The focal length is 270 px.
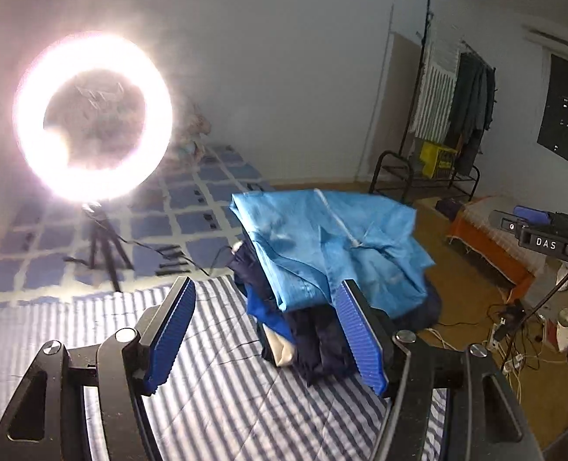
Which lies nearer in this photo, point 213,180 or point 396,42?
point 213,180

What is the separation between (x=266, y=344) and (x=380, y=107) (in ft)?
7.164

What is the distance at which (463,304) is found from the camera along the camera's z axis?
113.6cm

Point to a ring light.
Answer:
(93, 113)

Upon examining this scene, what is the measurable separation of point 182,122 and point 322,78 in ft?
3.890

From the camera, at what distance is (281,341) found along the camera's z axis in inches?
15.36

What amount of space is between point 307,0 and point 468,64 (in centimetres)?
144.7

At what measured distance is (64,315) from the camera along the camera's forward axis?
38.1cm

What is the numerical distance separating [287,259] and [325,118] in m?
1.712

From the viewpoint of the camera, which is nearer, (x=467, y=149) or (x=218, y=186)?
(x=218, y=186)

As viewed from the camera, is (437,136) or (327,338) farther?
(437,136)

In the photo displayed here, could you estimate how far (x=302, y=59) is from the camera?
1511 millimetres

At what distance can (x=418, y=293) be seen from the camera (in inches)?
15.45

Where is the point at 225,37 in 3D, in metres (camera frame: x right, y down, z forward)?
(-0.317, -1.107, 1.226)

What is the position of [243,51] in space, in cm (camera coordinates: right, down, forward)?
(-22.4, -105.9, 132.4)

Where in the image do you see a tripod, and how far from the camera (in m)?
[104, 243], 0.457 m

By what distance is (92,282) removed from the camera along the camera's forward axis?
0.484 m

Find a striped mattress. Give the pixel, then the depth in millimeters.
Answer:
(219, 409), 342 millimeters

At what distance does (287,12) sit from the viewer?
127.7 centimetres

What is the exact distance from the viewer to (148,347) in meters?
0.068
